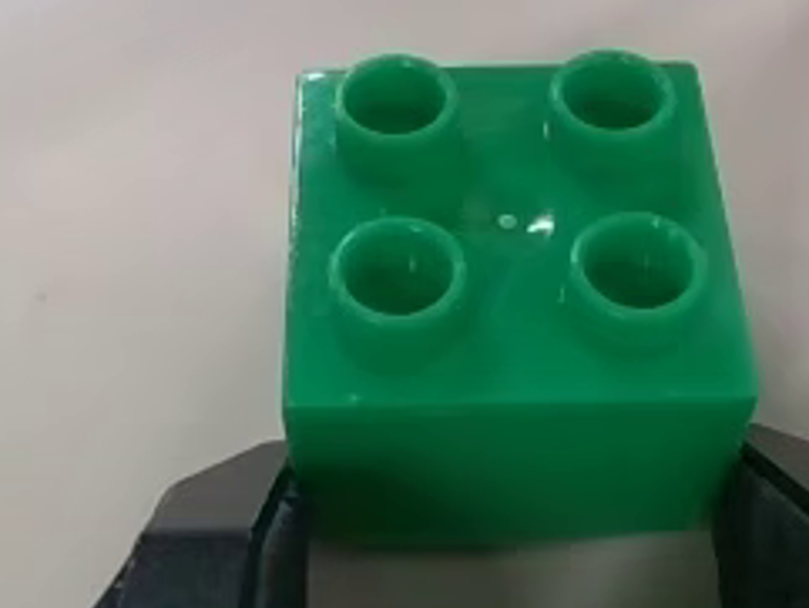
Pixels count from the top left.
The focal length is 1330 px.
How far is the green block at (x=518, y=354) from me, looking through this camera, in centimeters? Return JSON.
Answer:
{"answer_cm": 8.4}
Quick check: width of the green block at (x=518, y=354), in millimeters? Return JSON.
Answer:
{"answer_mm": 29}
